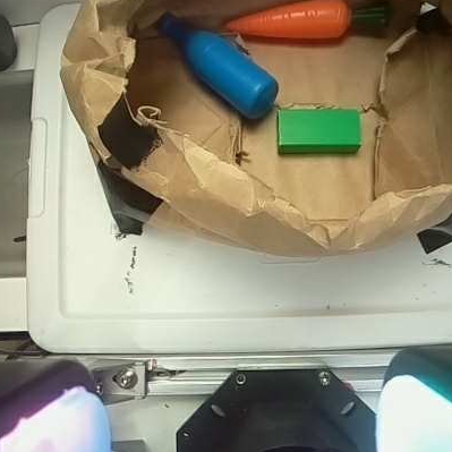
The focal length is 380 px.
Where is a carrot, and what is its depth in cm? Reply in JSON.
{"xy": [293, 19], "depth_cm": 28.4}
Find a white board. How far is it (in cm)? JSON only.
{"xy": [282, 297], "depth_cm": 28.2}
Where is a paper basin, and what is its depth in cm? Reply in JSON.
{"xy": [261, 218], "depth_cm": 17.2}
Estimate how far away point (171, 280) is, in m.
0.288
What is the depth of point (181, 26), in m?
0.285
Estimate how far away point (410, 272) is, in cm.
28.0
